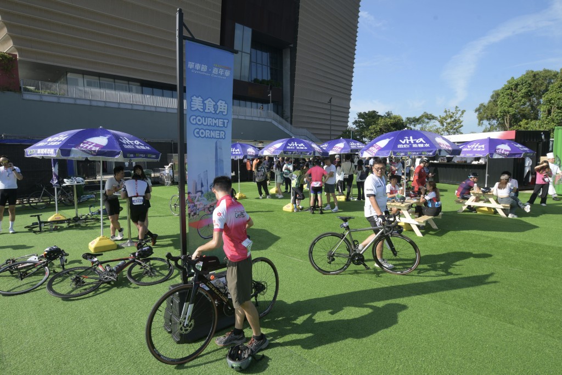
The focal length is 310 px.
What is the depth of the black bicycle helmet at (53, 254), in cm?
499.2
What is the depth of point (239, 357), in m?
2.967
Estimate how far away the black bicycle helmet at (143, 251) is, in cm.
496.1
